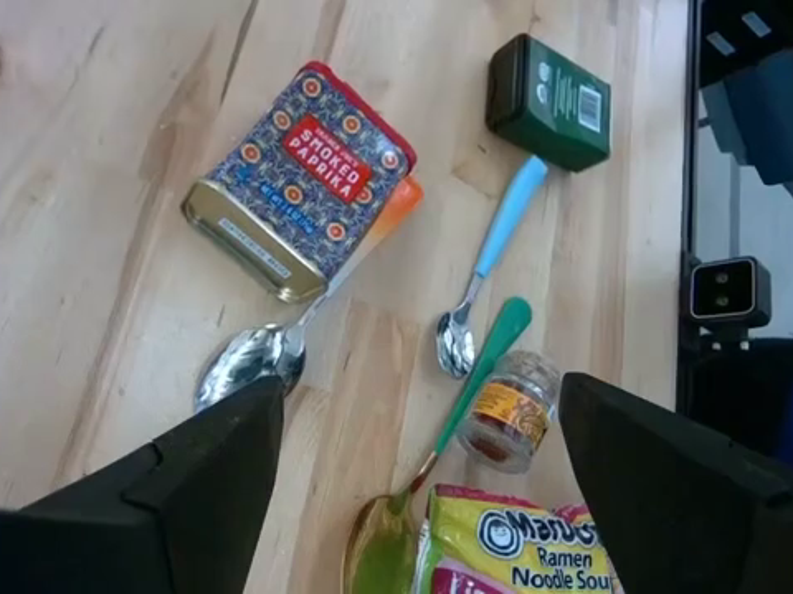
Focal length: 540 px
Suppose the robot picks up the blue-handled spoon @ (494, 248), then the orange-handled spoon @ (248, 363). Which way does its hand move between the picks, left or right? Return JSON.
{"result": "left"}
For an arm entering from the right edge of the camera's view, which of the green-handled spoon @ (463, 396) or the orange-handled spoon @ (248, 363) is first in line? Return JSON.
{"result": "the green-handled spoon"}
